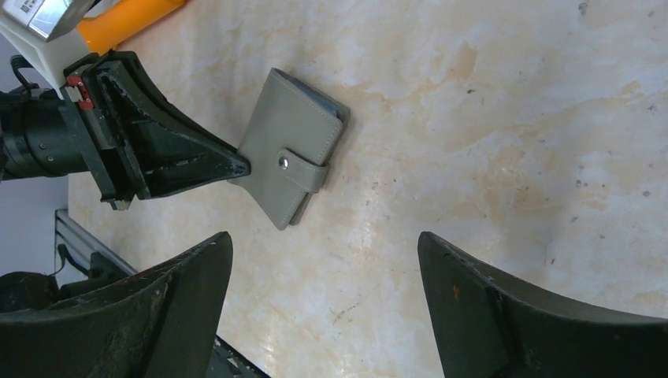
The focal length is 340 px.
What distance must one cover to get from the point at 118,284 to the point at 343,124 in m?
0.184

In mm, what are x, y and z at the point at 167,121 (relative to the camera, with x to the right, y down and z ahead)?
(-118, -49, 239)

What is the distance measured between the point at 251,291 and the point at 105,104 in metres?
0.195

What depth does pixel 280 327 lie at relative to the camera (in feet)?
0.977

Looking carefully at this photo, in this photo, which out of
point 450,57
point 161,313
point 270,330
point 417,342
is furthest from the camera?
point 270,330

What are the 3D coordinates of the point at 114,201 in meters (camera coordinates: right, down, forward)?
(-0.154, 0.007, 0.237)

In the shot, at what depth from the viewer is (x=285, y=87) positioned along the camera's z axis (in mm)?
256

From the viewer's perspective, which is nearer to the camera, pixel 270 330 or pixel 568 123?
pixel 568 123

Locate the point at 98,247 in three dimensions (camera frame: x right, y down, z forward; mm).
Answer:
(-377, 90, 540)

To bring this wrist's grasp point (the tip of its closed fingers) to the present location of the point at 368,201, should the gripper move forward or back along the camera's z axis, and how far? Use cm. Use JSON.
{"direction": "forward", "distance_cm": 8.8}

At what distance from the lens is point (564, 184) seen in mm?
168

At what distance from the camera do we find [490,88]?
186 mm

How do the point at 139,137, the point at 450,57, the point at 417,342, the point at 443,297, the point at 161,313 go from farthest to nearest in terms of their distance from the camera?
the point at 139,137 → the point at 417,342 → the point at 450,57 → the point at 443,297 → the point at 161,313

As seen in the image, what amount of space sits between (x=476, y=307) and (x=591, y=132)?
0.407ft

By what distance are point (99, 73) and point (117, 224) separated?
14.11 inches

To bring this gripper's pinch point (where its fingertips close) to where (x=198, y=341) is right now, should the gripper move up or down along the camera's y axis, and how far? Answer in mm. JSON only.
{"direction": "down", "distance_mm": 28}

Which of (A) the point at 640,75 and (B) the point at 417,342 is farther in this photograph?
(B) the point at 417,342

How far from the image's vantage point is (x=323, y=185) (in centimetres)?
26.0

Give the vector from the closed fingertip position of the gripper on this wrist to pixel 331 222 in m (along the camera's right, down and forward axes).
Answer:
(0.002, 0.003, 0.108)

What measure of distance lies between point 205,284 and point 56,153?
0.189 meters

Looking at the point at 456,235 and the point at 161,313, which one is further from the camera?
the point at 456,235

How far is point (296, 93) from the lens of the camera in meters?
0.250

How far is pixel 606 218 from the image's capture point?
0.520ft

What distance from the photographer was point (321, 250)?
0.265m

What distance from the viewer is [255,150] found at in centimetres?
28.3

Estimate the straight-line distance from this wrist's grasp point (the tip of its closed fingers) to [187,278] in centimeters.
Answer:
6.3

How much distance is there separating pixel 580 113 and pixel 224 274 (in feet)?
0.588
